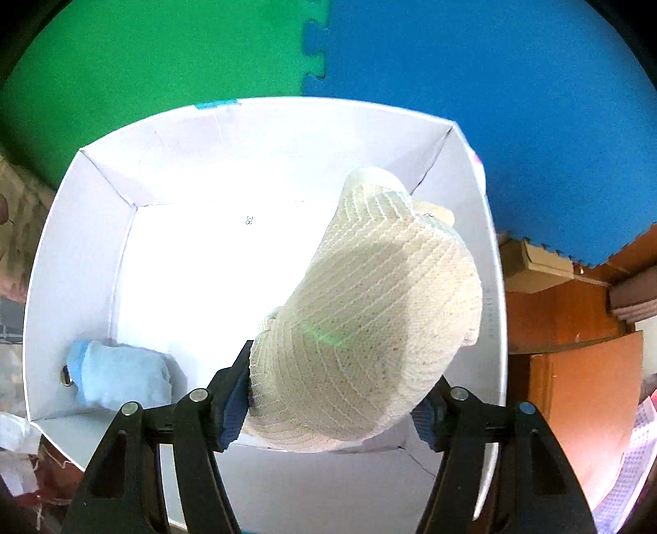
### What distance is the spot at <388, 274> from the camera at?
6.7 cm

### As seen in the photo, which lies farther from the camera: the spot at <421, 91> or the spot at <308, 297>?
the spot at <421, 91>

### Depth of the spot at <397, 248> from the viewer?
6.9 cm

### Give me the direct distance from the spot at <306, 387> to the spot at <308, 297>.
2.9 cm

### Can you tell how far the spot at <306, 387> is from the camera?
7.3 cm

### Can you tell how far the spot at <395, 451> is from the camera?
17.4 cm

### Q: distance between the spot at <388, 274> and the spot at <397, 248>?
0.8 cm

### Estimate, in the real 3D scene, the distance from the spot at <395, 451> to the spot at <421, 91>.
41.8 cm

